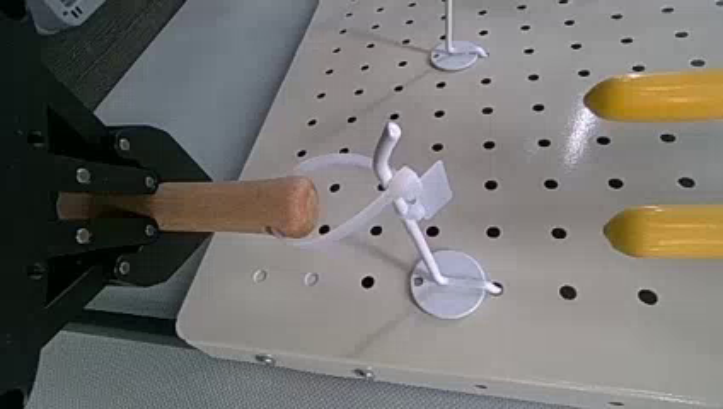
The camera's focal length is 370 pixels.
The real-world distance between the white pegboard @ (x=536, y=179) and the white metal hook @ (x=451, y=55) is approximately 12.1cm.
